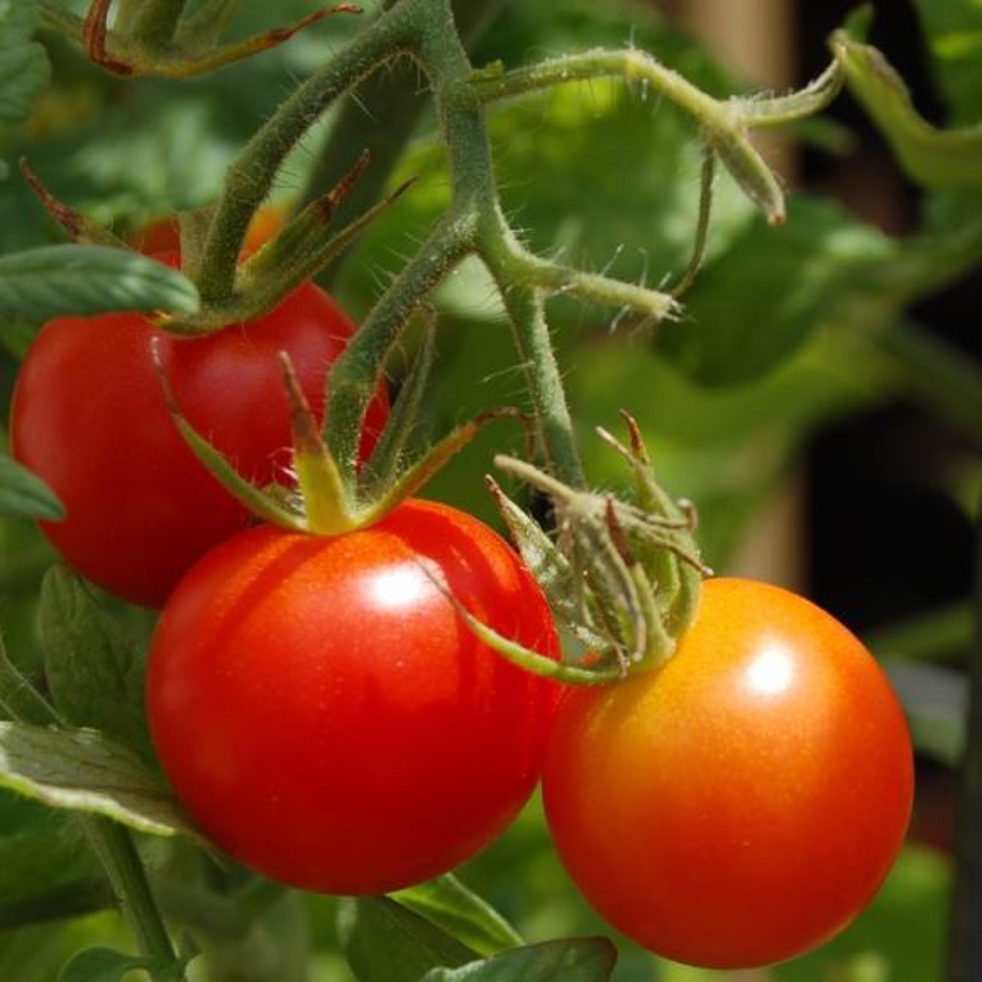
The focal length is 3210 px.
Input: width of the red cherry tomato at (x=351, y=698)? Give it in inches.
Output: Best guess: 1.2in.
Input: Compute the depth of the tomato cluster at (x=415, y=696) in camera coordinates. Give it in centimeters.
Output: It's 23.2cm away.
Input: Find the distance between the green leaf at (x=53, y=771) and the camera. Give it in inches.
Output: It's roughly 8.9in from the lens.
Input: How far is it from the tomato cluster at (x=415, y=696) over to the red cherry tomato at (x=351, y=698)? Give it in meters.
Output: Just about 0.005m.
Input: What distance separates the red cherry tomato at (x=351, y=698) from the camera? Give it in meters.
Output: 0.231m, roughly.
